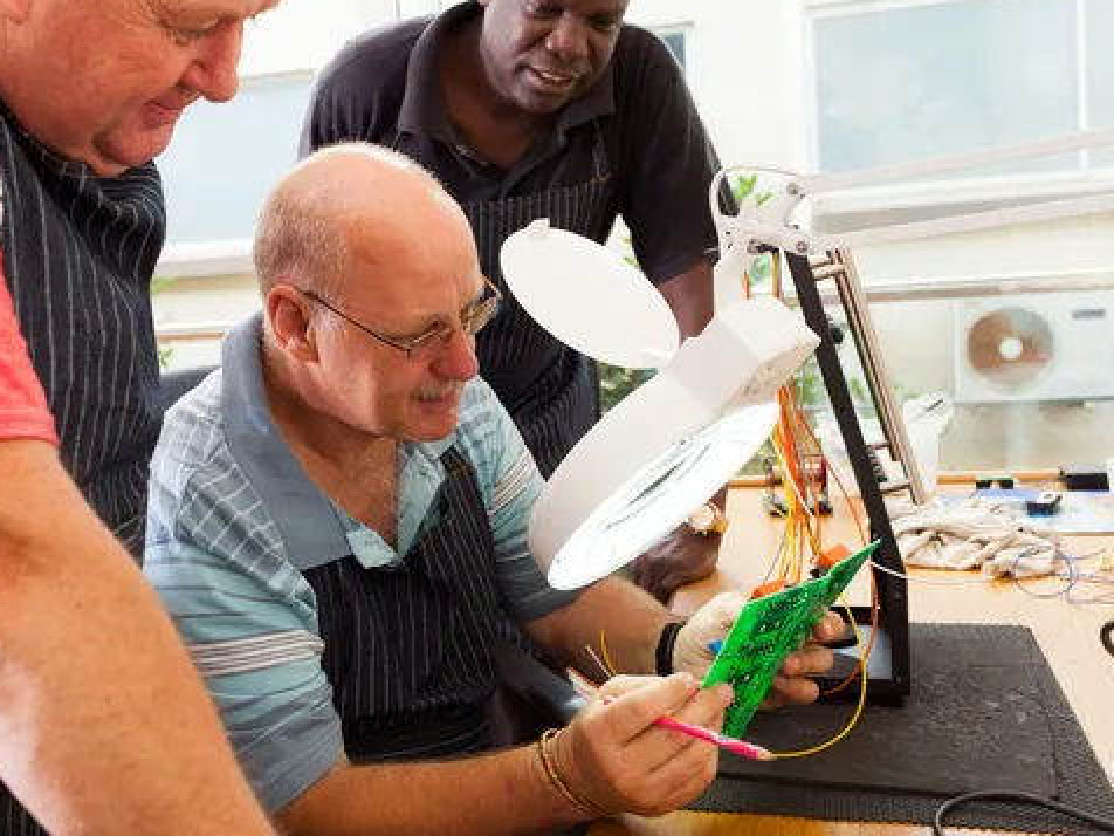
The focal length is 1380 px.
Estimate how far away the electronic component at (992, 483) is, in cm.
222.3
